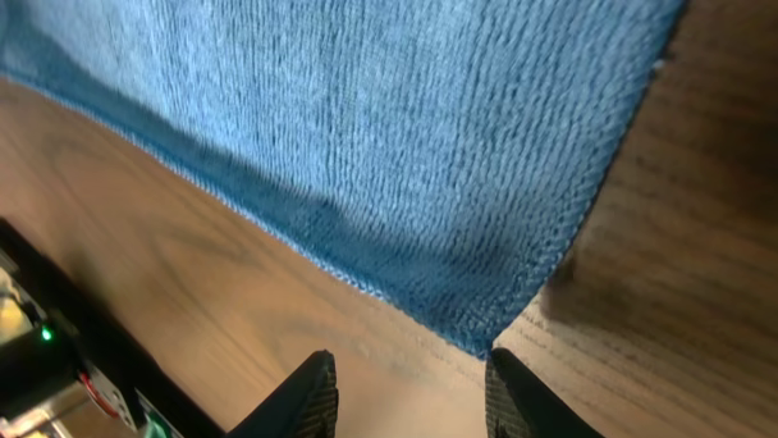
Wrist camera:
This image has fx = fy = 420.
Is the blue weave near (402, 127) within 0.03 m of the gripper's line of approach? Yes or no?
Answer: no
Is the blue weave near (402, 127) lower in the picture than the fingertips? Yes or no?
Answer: no
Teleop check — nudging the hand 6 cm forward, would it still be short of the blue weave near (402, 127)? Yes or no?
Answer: no
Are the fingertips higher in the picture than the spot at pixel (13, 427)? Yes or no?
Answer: yes
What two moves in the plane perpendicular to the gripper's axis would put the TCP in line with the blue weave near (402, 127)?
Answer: left: 0.001 m, then up: 0.052 m
